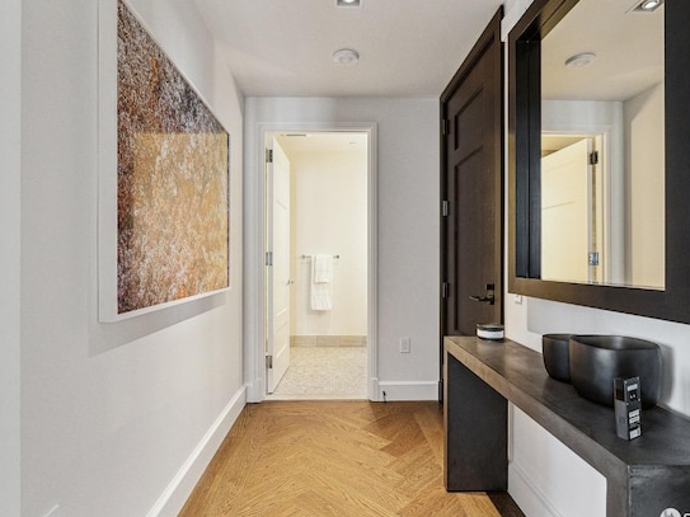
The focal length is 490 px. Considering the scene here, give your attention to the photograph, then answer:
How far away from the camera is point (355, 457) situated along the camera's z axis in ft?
8.42

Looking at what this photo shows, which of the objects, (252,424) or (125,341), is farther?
(252,424)

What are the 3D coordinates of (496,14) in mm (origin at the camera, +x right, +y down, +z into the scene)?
(724, -1169, 2342)

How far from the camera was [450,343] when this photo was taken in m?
2.12

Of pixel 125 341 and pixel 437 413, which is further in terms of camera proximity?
pixel 437 413

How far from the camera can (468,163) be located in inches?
115

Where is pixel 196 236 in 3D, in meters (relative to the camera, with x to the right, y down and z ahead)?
(-0.66, -0.10, 2.16)

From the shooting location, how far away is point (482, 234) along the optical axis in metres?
2.64

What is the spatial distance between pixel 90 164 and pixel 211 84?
4.74 feet

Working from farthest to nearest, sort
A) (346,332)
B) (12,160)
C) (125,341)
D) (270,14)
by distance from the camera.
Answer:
(346,332) → (270,14) → (125,341) → (12,160)

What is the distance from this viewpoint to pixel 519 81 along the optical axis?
197cm

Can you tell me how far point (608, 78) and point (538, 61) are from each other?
499 mm

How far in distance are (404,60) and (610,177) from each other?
5.93 ft

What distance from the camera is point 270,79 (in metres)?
3.19

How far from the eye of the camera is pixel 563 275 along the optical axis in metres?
1.66

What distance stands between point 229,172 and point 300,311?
10.1ft

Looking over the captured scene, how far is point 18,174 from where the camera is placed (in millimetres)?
870

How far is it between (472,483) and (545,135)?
5.02 feet

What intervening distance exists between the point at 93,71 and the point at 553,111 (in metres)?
1.48

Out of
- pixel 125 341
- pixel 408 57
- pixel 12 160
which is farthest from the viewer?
pixel 408 57

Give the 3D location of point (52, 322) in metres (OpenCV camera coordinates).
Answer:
(-0.67, 0.15, 1.11)

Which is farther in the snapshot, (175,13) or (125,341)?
(175,13)

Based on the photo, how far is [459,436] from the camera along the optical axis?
7.12ft
